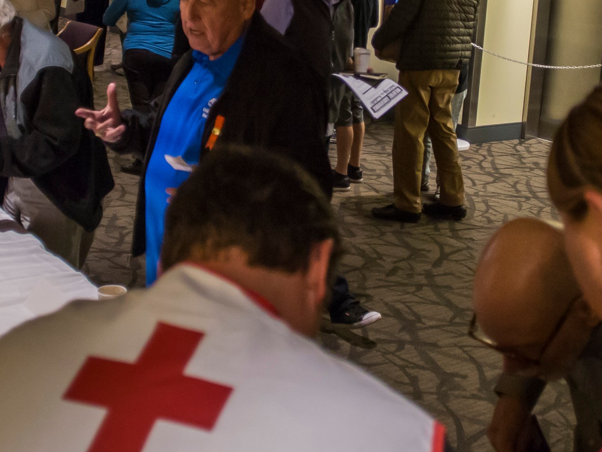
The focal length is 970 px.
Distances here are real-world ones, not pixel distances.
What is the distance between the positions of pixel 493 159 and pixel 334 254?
6.80m

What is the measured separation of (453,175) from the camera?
6016 mm

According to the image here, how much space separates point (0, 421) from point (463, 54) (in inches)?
212

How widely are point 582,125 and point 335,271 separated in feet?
1.06

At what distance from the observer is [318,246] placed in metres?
1.07

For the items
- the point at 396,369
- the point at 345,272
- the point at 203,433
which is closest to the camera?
the point at 203,433

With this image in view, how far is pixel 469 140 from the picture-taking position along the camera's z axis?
8.22 meters

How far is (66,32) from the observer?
4800 millimetres

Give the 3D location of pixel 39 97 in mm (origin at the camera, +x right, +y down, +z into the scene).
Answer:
(-851, -418, 3101)

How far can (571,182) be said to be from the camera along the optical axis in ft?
3.45

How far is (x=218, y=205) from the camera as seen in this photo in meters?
1.04

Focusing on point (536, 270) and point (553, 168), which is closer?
point (553, 168)

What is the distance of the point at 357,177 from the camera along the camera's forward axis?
6813 millimetres

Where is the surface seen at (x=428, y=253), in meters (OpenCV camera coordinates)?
(0.70, 0.15, 5.43)

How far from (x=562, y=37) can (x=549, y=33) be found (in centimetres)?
12

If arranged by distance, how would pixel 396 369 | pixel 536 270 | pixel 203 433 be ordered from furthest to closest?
pixel 396 369 > pixel 536 270 > pixel 203 433

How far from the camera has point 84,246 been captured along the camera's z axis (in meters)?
3.45

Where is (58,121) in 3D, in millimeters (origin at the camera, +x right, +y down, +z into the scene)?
(-783, -338, 3085)

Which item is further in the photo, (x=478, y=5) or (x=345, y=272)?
(x=478, y=5)

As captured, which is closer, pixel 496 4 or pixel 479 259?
pixel 479 259

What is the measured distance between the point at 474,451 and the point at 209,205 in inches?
98.2

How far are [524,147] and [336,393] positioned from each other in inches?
301

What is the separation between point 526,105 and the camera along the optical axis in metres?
8.48
